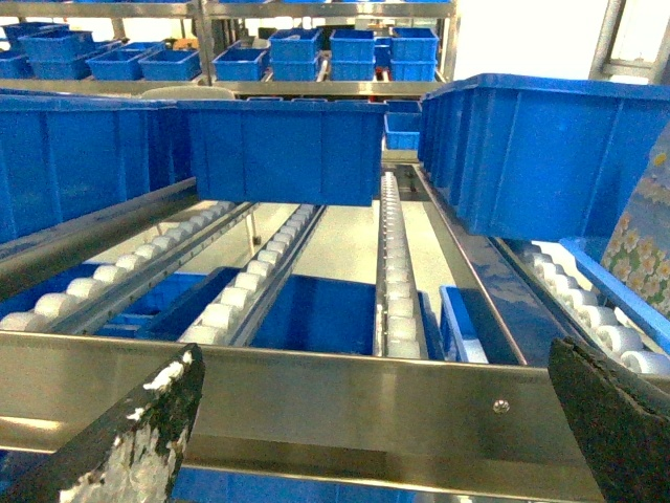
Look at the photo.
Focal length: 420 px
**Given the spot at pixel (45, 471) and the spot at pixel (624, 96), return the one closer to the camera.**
the spot at pixel (45, 471)

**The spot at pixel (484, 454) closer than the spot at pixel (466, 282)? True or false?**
true

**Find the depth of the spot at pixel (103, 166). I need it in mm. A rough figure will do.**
572 millimetres

